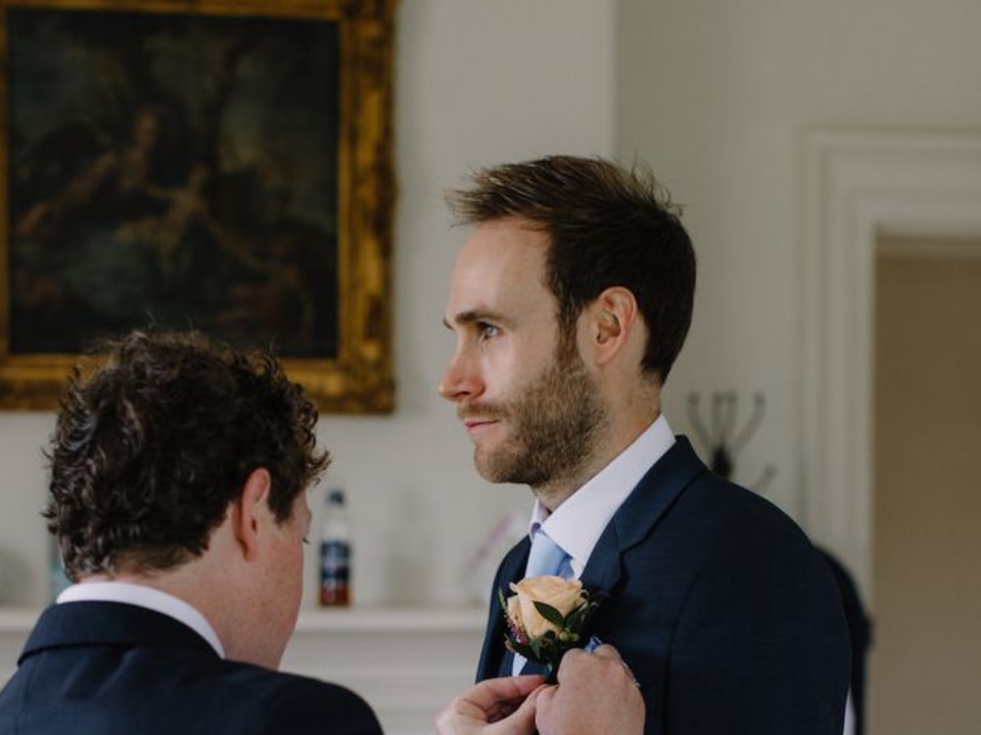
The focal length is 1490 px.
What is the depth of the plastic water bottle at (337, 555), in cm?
361.5
